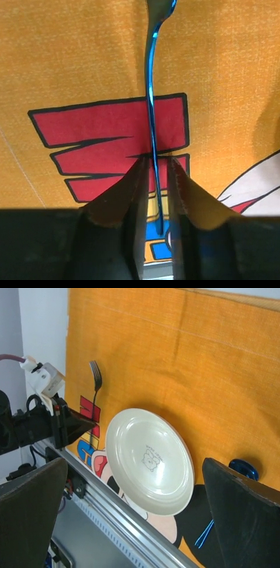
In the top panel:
Along the tool axis, the blue fork seen at (149,67) sits beyond the tool tip by 1 centimetre.
